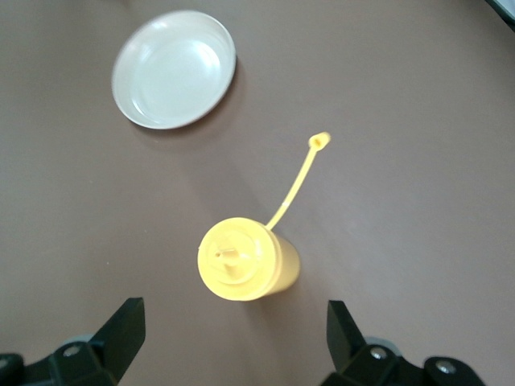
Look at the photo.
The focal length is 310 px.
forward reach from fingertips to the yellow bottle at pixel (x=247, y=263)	5.7cm
